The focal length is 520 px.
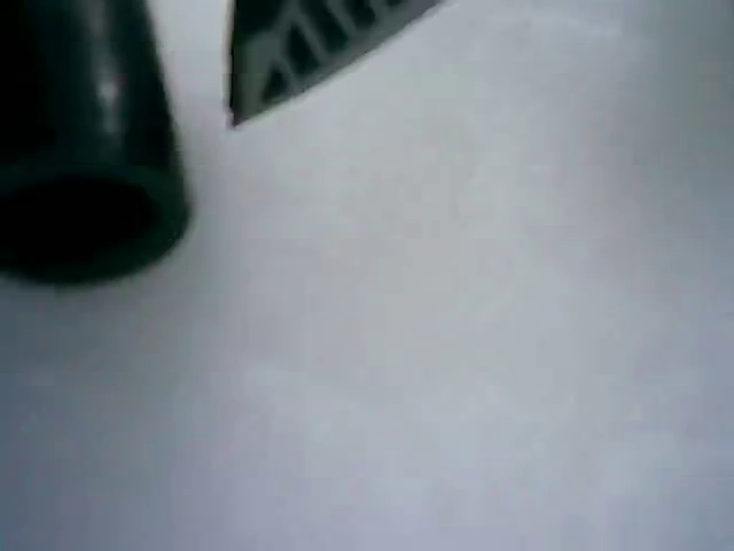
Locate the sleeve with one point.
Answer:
(80, 150)

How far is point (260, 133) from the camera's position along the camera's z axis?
12.3cm

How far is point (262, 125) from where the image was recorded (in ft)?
0.399
